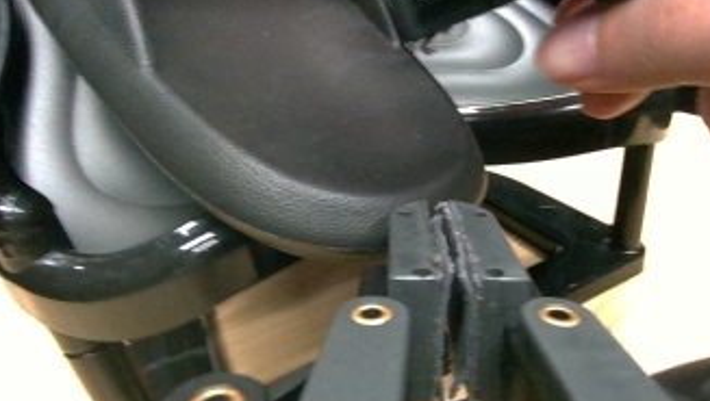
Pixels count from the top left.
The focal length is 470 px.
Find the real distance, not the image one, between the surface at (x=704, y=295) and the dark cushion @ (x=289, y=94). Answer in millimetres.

about 232 mm

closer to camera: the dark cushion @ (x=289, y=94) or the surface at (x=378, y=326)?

the surface at (x=378, y=326)

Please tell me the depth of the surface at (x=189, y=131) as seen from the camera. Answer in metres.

about 0.121 m

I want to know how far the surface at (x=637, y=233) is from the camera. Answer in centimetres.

about 24.4 cm

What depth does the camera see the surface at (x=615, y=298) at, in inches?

about 9.3 in

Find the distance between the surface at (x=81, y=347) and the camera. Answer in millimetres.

about 143 mm

